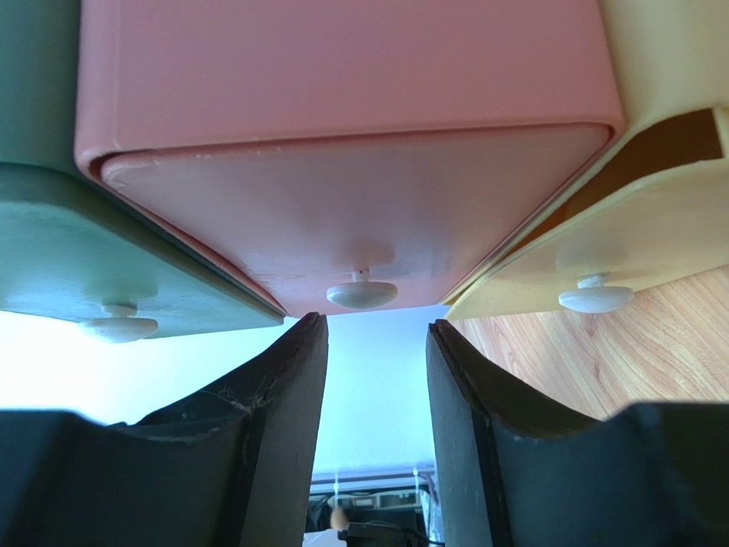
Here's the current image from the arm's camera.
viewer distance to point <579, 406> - 26.2 centimetres
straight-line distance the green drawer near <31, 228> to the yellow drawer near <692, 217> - 10.6 centimetres
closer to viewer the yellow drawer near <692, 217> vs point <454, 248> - The yellow drawer near <692, 217>
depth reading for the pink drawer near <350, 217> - 8.6 centimetres
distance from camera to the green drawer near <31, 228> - 7.0 centimetres
